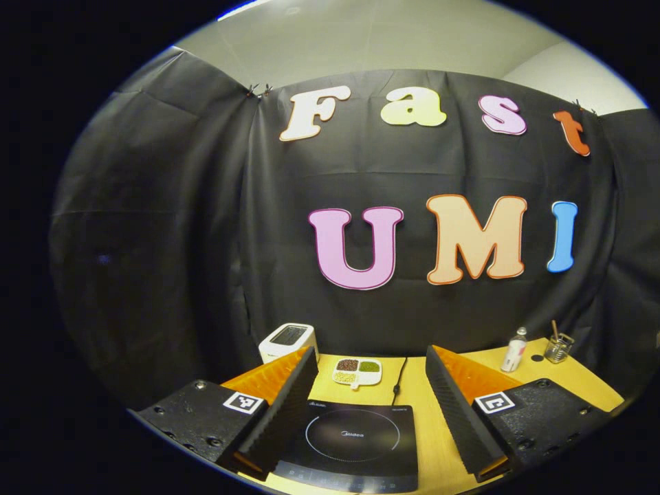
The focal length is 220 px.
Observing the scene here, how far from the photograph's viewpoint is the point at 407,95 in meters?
0.574

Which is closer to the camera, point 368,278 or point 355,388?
point 355,388

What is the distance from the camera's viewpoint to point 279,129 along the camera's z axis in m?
0.736

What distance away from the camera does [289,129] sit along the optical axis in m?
0.703

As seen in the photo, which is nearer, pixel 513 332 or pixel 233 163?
pixel 513 332

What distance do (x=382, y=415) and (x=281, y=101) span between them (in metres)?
1.236

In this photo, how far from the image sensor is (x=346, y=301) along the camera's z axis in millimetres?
663

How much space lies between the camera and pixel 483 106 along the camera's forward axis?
486 mm

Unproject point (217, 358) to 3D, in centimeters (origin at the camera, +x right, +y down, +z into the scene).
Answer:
(-43.0, 43.7, 62.4)

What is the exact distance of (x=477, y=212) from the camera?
526 mm

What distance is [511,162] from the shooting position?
1.581 ft

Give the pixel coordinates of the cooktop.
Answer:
(351, 440)

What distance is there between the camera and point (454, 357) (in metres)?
0.106

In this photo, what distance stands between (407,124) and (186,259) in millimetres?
844

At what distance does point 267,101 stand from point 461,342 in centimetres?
133.8

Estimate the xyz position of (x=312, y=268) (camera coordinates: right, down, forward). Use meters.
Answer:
(-0.057, 0.075, 0.698)

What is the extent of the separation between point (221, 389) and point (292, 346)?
50.4cm
